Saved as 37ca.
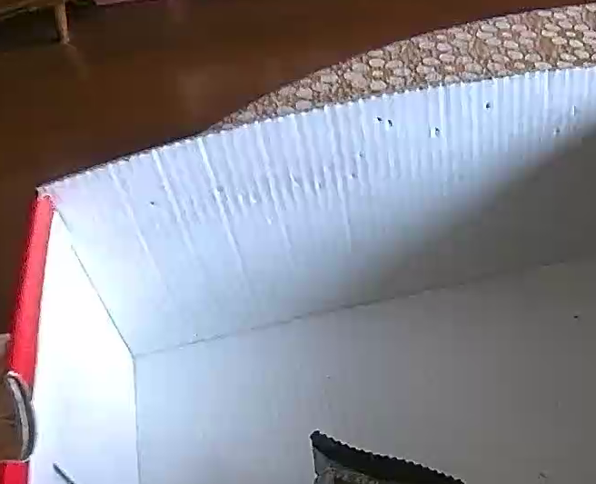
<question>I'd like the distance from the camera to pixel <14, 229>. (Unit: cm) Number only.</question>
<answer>127.3</answer>
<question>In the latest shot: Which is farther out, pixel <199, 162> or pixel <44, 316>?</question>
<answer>pixel <199, 162></answer>
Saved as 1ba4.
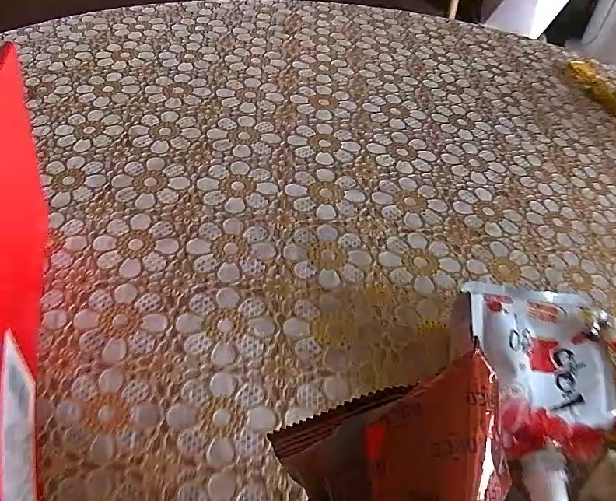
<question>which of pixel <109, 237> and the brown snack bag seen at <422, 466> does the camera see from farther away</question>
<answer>pixel <109, 237></answer>
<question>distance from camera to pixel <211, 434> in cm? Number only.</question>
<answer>22.7</answer>
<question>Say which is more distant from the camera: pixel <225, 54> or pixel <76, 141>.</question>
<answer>pixel <225, 54></answer>
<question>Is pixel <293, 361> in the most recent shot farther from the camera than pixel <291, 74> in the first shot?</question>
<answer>no</answer>
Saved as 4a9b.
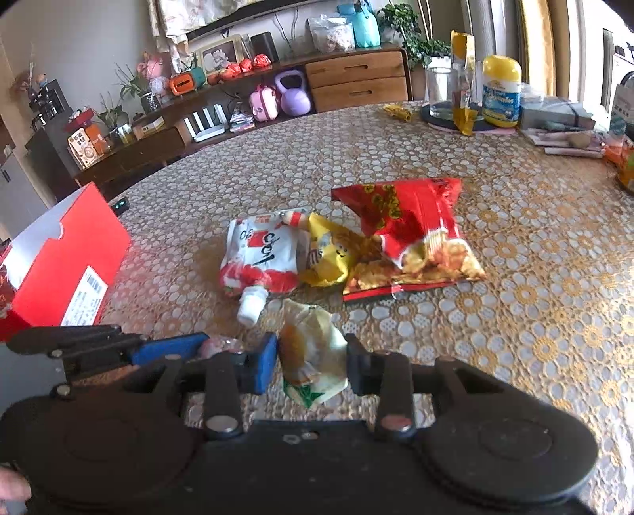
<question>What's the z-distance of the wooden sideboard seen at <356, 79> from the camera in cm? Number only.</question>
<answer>128.0</answer>
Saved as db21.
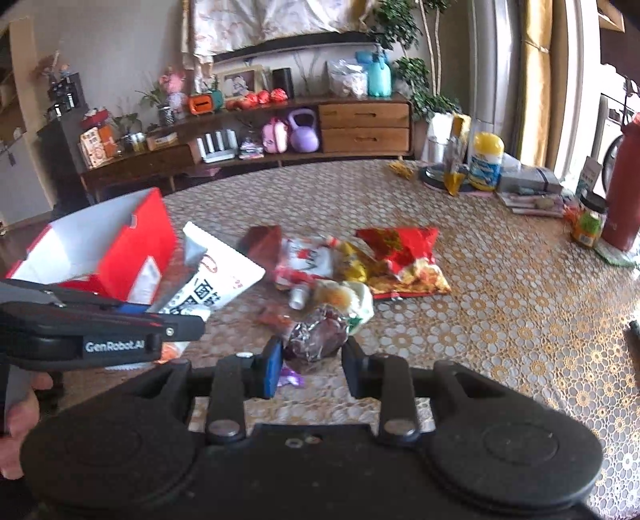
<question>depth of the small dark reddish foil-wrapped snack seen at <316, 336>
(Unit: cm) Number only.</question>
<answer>13.5</answer>
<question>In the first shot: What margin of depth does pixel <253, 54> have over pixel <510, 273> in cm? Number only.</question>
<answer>121.2</answer>
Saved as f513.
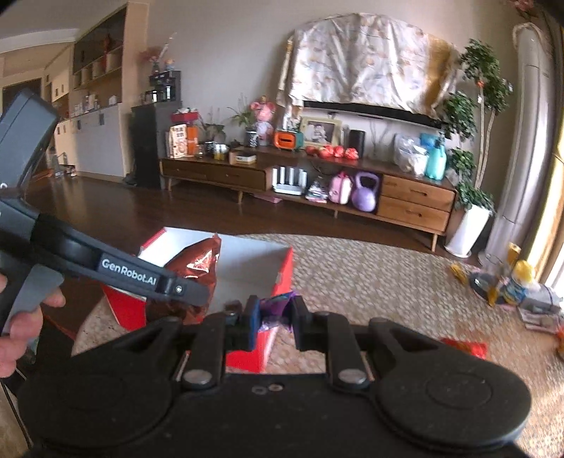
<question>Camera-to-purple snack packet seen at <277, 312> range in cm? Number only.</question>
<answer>12.8</answer>
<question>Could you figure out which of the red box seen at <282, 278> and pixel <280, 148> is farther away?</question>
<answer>pixel <280, 148></answer>
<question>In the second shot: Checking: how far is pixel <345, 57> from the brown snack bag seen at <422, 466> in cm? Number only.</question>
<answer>37.2</answer>
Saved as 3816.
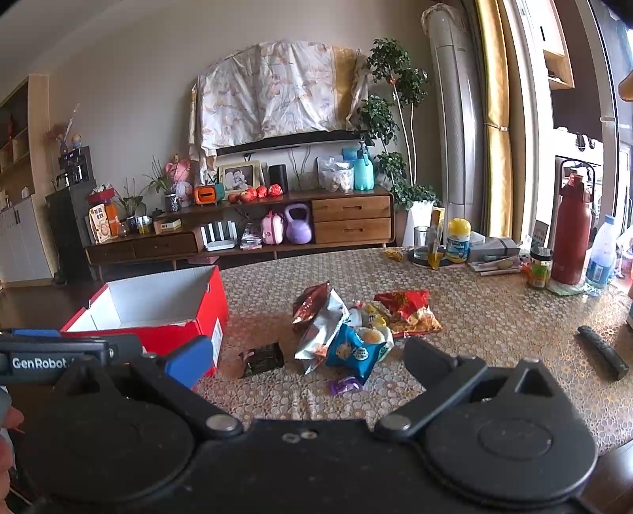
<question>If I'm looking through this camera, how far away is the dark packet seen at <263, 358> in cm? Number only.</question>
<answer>41.8</answer>
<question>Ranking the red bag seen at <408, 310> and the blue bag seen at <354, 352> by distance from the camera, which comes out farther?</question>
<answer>red bag</answer>
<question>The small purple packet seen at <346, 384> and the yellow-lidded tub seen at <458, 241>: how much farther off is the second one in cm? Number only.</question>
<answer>30.7</answer>
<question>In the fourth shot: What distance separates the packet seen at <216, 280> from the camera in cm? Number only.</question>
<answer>20.3</answer>
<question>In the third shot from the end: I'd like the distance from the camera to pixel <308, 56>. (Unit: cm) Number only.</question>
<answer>156.1</answer>
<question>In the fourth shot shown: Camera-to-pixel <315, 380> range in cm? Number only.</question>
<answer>26.7</answer>
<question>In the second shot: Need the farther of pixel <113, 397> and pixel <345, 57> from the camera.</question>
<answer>pixel <345, 57></answer>
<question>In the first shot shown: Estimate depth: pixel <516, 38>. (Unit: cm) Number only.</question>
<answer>47.5</answer>
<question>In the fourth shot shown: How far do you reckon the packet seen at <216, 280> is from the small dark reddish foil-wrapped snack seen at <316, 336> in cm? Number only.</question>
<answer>10.0</answer>
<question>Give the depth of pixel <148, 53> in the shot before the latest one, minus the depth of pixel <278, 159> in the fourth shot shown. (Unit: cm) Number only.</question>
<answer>31.5</answer>
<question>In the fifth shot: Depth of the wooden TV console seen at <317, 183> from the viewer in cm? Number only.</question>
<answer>191.8</answer>
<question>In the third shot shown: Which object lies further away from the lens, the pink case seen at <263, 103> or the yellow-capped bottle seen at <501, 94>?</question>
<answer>pink case</answer>
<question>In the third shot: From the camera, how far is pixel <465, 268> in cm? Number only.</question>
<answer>17.8</answer>
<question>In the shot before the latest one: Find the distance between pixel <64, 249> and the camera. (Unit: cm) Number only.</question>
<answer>9.0</answer>
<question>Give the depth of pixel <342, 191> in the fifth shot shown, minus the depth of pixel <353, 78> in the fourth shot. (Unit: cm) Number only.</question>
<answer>38.6</answer>
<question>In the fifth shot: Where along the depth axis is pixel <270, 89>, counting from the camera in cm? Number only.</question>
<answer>195.0</answer>
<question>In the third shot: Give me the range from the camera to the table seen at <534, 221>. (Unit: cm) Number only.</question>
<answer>22.0</answer>
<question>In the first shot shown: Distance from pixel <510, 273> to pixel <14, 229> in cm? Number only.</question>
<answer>116.9</answer>
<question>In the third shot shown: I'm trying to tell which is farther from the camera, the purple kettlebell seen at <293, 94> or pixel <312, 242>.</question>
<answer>purple kettlebell seen at <293, 94></answer>
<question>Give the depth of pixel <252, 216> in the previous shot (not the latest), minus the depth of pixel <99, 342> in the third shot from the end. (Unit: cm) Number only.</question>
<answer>193.1</answer>
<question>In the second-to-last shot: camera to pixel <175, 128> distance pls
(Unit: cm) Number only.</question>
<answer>218.7</answer>
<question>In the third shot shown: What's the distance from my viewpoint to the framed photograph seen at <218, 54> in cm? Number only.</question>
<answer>145.3</answer>
